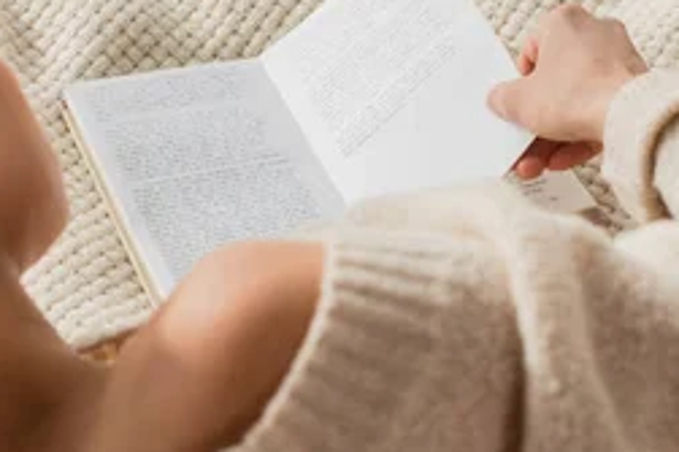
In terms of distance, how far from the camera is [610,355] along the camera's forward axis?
2.25ft

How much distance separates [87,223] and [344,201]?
18 centimetres

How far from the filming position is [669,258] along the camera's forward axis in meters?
0.76

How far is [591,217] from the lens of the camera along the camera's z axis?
3.66 feet

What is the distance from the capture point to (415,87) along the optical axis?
1141 mm

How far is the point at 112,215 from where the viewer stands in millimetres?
1104

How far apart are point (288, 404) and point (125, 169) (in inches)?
19.6

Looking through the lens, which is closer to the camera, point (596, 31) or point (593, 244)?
point (593, 244)

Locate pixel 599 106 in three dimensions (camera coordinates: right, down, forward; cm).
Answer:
(16, -7, 104)

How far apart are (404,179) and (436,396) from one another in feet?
1.52

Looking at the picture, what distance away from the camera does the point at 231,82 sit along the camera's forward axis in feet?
3.84

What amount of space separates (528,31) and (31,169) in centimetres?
52

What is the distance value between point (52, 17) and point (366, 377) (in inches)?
24.5

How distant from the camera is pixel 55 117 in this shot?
1.15 meters

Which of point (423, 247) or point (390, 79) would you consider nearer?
point (423, 247)

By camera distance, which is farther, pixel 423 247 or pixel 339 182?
pixel 339 182

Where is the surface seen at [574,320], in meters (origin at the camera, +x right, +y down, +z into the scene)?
(0.09, 0.04, 0.67)

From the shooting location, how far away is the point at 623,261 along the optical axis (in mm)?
717

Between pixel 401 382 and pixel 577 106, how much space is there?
0.44 metres

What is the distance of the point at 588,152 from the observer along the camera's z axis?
1.11 m

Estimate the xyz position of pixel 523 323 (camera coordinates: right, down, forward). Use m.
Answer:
(0.07, 0.04, 0.67)
